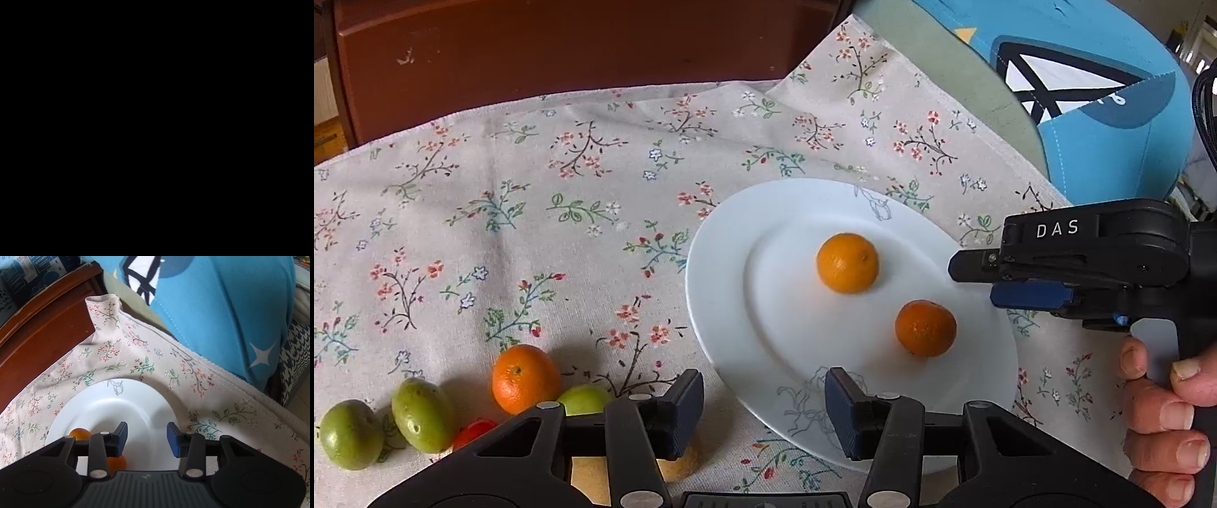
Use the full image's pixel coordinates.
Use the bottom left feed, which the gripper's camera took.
> Could you figure out which of pixel (x=260, y=307) and the plate @ (x=113, y=400) is farther away?
[A] the plate @ (x=113, y=400)
[B] pixel (x=260, y=307)
A
> Find the distance between pixel (x=108, y=487) and the camera.
[A] 4.7 centimeters
[B] 9.7 centimeters
[C] 2.3 centimeters
A
> Depth reading at pixel (x=85, y=292)?
[A] 49.8 centimeters
[B] 27.1 centimeters
[C] 91.5 centimeters
B
> Is pixel (x=81, y=277) nearer to the camera than pixel (x=220, y=283), or the other way round?
[A] pixel (x=81, y=277)
[B] pixel (x=220, y=283)
B
> Estimate the camera's range to pixel (x=107, y=324).
[A] 57.6 centimeters
[B] 29.3 centimeters
[C] 14.9 centimeters
B
